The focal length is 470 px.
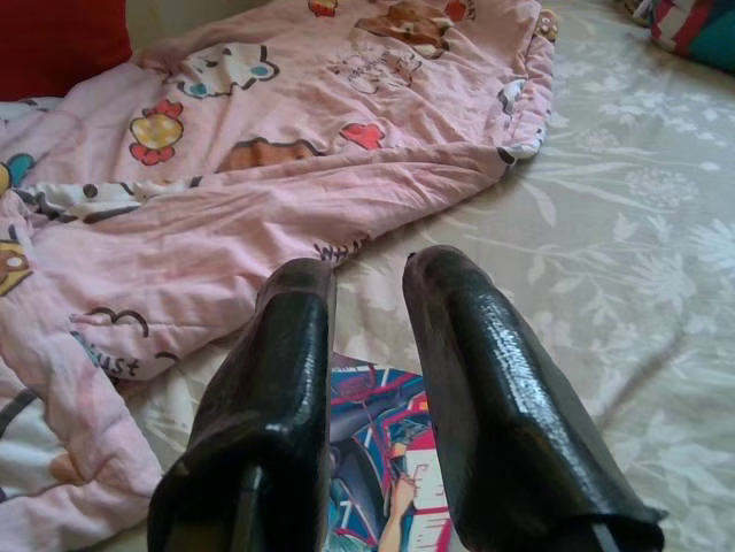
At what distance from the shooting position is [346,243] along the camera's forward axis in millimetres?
474

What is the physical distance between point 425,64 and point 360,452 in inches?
25.64

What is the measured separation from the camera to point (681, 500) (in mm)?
338

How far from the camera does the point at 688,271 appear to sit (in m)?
0.49

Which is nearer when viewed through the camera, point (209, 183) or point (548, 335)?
point (548, 335)

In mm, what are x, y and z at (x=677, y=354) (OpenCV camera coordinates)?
(287, 76, 423)

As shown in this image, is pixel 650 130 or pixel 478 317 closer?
pixel 478 317

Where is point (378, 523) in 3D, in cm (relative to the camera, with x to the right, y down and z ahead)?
(0.9, 17.1, 31.4)

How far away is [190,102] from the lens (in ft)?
2.21

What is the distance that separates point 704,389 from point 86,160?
0.69m

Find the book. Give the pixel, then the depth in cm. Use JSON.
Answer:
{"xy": [386, 460], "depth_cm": 34.4}

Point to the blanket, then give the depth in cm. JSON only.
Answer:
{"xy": [230, 196], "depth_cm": 48.9}

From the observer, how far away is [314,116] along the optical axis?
2.153ft

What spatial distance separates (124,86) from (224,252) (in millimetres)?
454

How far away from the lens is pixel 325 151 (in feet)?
1.93

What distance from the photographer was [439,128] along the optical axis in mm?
631

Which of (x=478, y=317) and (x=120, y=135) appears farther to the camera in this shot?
(x=120, y=135)

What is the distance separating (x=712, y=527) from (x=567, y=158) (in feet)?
1.49

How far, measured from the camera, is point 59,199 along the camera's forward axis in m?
0.49
